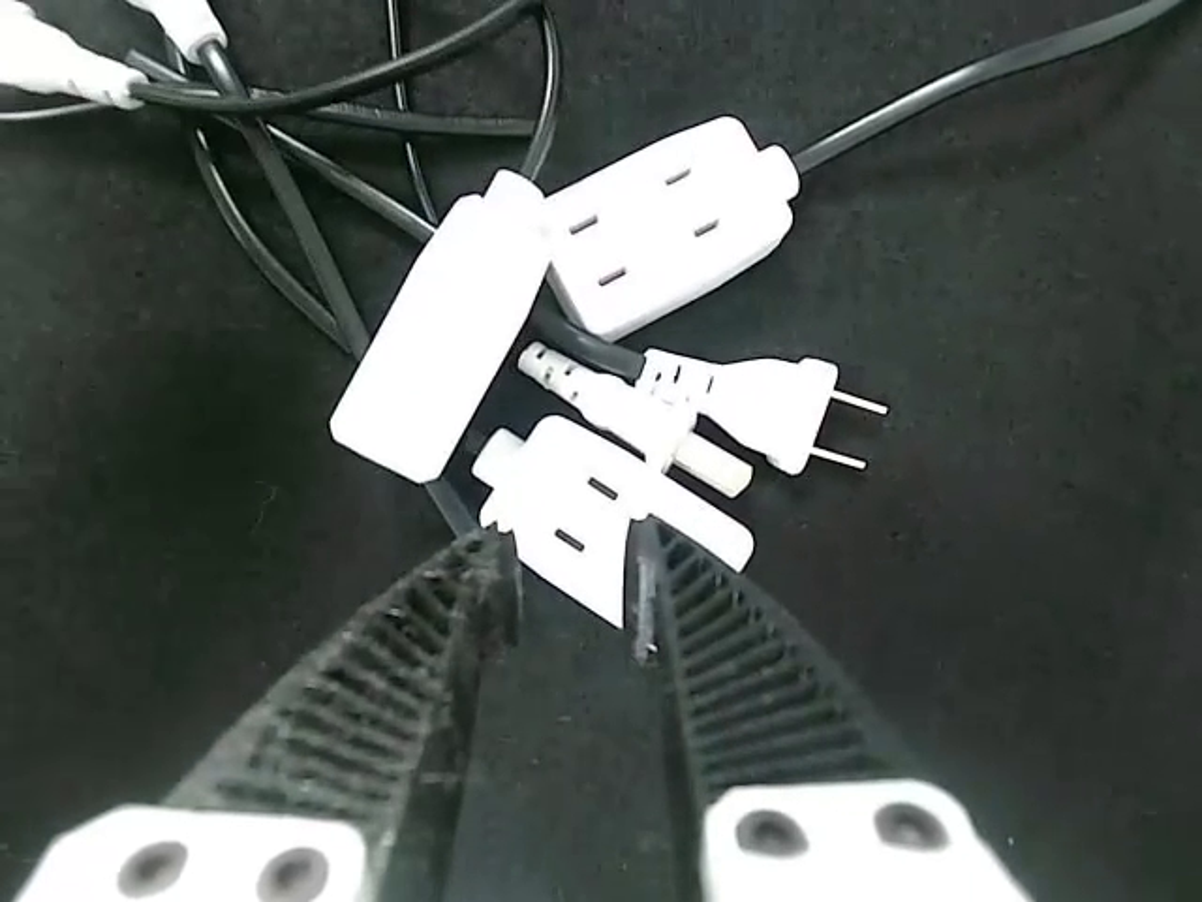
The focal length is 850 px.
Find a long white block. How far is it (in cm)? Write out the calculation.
Pixel: (440, 320)
Edge pixels: (377, 463), (528, 183)
Span in pixels = sqrt((528 - 377)**2 + (463 - 183)**2) = 318 px
Real span ~ 5.7 cm
Distance from the camera = focal length * real span / span in pixels = 850 * 5.7 / 318 = 15.2 cm
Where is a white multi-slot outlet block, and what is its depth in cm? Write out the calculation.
Pixel: (667, 226)
Edge pixels: (551, 285), (789, 161)
Span in pixels = sqrt((789 - 551)**2 + (285 - 161)**2) = 268 px
Real span ~ 5.5 cm
Distance from the camera = focal length * real span / span in pixels = 850 * 5.5 / 268 = 17.4 cm
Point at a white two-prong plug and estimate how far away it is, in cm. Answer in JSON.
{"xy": [754, 404], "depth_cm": 17.1}
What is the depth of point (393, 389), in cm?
14.6
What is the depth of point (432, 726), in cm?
9.3
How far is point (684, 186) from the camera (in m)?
0.171
